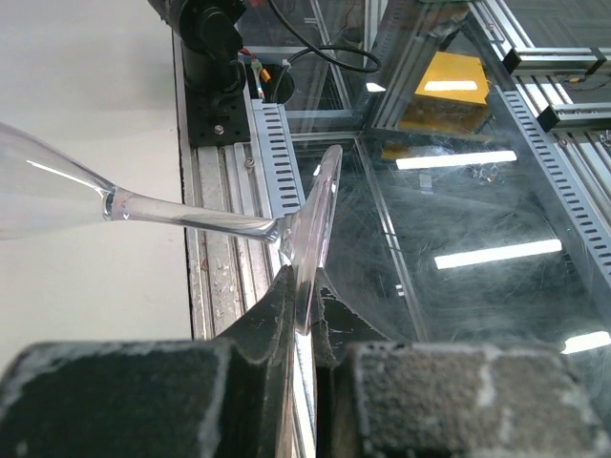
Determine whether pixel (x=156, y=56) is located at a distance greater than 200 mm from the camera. yes
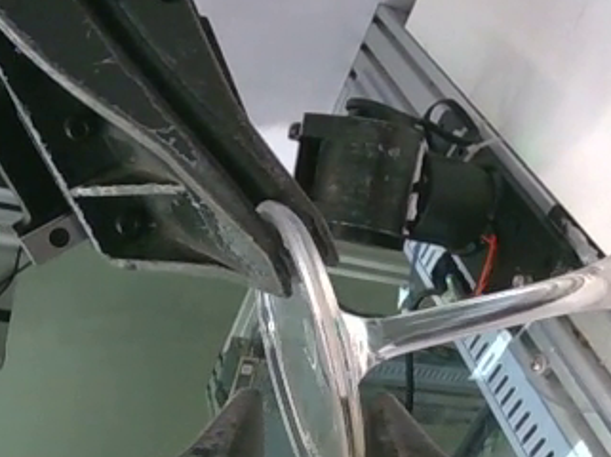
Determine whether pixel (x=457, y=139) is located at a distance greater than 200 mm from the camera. yes
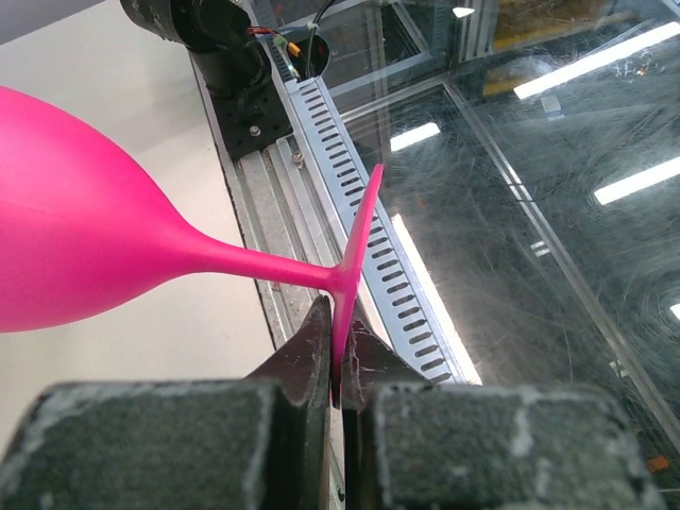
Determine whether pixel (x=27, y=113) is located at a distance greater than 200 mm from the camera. no
